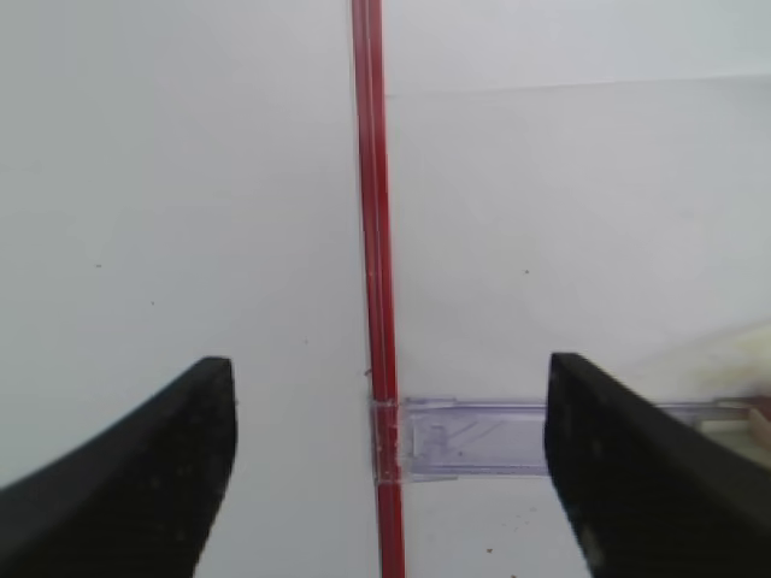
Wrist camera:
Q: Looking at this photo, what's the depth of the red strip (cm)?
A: Approx. 21.7 cm.
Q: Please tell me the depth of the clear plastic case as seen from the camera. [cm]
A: Approx. 25.8 cm.
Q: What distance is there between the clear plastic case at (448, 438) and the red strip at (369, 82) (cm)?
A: Approx. 15.3 cm.
